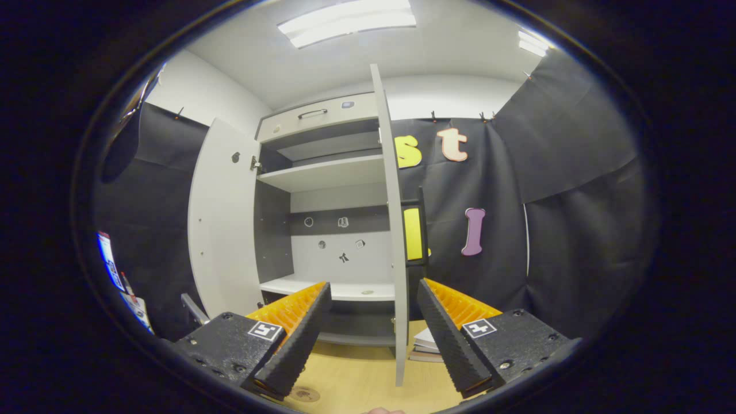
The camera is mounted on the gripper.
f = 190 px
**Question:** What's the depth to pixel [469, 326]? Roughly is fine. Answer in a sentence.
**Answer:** The camera is separated from pixel [469, 326] by 6 cm.

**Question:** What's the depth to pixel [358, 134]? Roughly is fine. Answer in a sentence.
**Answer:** The camera is separated from pixel [358, 134] by 64 cm.

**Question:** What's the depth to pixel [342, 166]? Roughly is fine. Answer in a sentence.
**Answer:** The camera is separated from pixel [342, 166] by 57 cm.

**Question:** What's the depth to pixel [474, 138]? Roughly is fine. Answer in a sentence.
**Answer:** The camera is separated from pixel [474, 138] by 97 cm.

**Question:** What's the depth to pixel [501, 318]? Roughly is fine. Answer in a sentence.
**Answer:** The camera is separated from pixel [501, 318] by 6 cm.

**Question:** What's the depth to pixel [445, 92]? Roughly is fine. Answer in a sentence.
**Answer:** The camera is separated from pixel [445, 92] by 117 cm.

